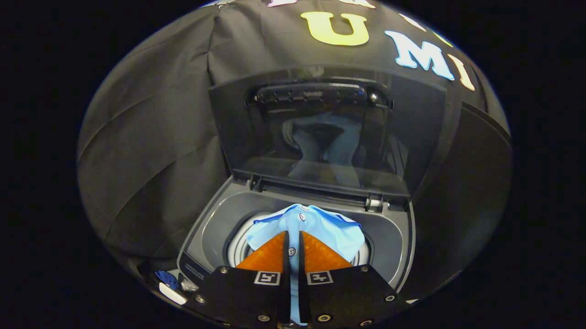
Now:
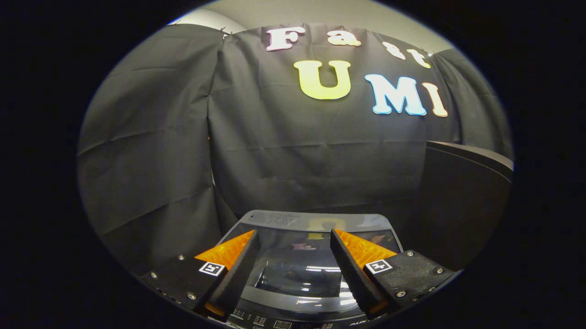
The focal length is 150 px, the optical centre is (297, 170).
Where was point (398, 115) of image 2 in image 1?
[424, 71]
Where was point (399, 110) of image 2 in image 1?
[425, 68]
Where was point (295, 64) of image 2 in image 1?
[303, 14]
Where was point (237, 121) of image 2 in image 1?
[241, 68]
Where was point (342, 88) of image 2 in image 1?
[359, 37]
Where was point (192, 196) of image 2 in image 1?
[198, 149]
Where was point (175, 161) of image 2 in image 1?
[178, 118]
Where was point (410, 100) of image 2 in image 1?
[436, 62]
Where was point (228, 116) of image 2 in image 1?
[231, 64]
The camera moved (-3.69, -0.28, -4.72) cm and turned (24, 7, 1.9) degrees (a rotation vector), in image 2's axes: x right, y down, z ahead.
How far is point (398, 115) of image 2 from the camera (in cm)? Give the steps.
Match in image 1: (424, 71)
Lens distortion: too large to triangulate
Depth ≈ 63.7 cm
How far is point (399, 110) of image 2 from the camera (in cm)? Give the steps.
Match in image 1: (425, 68)
Lens distortion: too large to triangulate
Depth ≈ 63.1 cm
